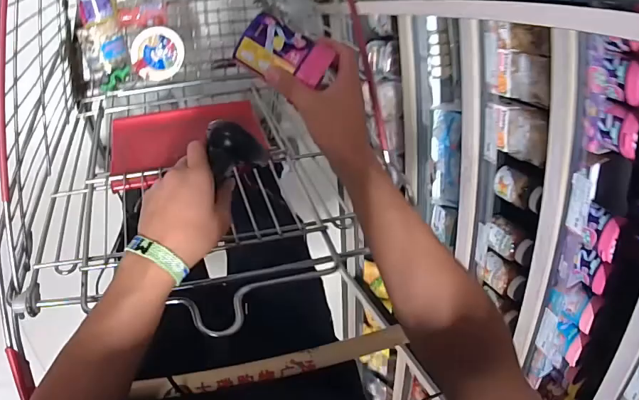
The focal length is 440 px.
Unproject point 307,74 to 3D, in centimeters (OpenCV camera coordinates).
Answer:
(-1.1, -13.0, 44.2)

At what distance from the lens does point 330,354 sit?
494mm

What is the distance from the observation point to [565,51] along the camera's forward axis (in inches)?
20.73

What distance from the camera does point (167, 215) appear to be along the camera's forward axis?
1.287 feet

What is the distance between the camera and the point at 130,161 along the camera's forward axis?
553mm

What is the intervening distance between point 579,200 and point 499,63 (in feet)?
0.896

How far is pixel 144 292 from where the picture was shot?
14.17 inches

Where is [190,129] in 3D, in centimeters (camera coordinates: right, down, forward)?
(-18.9, -10.4, 62.0)

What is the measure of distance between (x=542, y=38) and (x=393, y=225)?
18.55 inches

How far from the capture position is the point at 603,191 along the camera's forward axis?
2.084 ft

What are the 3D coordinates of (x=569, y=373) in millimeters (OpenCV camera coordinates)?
(501, 345, 718)

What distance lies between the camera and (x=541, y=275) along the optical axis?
67.7 centimetres

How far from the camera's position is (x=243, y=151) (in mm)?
475

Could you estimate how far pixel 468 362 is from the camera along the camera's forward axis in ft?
1.149

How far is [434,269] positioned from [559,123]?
0.362m
